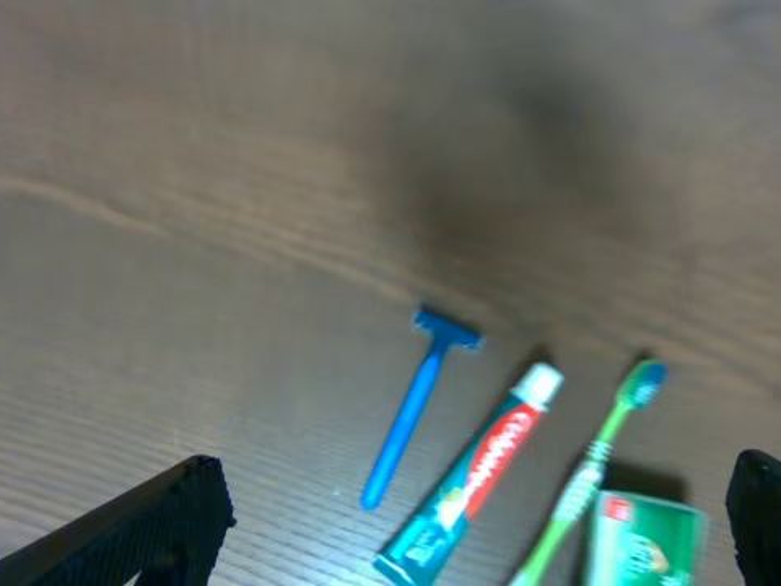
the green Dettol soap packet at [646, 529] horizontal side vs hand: Right.
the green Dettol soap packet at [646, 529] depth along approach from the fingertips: 12 cm.
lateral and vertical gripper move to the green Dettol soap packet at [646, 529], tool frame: Right by 10 cm / down by 16 cm.
